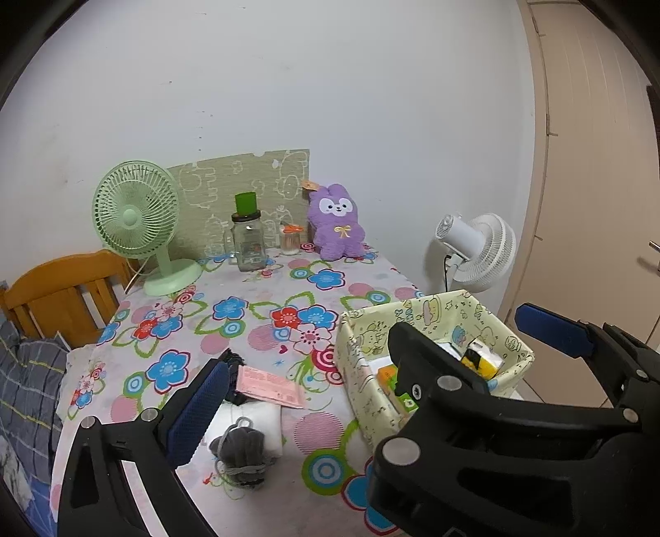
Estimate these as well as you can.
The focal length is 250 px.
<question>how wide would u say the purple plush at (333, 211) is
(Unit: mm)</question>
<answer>116 mm</answer>
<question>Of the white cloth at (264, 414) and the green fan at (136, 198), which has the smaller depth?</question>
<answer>The white cloth</answer>
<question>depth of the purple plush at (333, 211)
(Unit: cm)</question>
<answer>63.9 cm</answer>
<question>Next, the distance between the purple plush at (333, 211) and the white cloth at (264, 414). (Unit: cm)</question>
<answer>52.0 cm</answer>
